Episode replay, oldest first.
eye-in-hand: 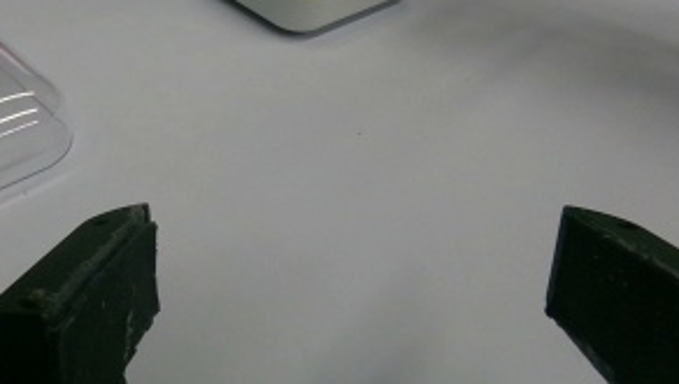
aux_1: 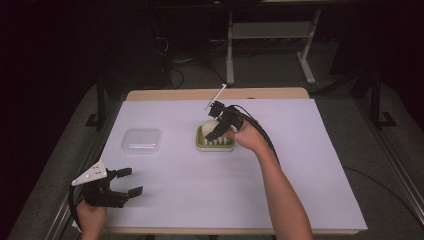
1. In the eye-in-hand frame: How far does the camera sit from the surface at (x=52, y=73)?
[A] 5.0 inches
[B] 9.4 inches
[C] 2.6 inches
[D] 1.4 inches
[B] 9.4 inches
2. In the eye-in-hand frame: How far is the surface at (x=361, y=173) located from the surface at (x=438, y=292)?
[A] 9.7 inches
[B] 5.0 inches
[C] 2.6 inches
[C] 2.6 inches
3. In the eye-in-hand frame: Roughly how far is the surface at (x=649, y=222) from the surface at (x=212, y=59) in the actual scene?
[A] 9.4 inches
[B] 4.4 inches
[A] 9.4 inches
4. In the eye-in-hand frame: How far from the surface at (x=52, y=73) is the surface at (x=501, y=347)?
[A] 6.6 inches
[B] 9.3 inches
[B] 9.3 inches
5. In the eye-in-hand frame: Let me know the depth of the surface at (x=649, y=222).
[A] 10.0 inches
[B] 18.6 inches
[A] 10.0 inches
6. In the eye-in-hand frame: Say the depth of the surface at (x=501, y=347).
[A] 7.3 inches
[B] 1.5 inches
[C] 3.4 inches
[A] 7.3 inches
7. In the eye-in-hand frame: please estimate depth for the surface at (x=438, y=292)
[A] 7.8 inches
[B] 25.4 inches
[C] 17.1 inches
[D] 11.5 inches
[A] 7.8 inches
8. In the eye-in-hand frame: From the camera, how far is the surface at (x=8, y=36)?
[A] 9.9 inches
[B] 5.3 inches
[A] 9.9 inches
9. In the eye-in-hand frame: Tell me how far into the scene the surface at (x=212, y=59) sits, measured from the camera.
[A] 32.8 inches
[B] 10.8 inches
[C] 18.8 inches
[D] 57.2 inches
[B] 10.8 inches
